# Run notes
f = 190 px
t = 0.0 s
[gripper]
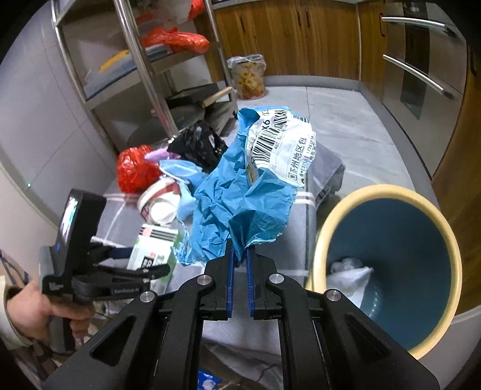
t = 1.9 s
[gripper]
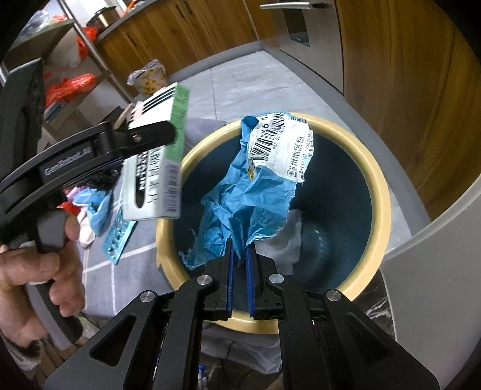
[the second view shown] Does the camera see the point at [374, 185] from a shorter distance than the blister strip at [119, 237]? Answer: yes
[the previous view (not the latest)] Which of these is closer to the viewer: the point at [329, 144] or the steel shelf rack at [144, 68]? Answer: steel shelf rack at [144, 68]
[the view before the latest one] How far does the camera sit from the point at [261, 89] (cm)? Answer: 111.4
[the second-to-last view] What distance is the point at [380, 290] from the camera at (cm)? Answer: 30.5
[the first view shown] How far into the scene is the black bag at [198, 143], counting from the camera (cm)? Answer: 30.9
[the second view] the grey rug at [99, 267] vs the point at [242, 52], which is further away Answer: point at [242, 52]
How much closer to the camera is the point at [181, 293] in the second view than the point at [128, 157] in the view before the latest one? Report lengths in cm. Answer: 25.1
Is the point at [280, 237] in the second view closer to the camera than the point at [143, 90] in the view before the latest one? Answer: yes
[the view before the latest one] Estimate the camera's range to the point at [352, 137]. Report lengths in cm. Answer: 71.6
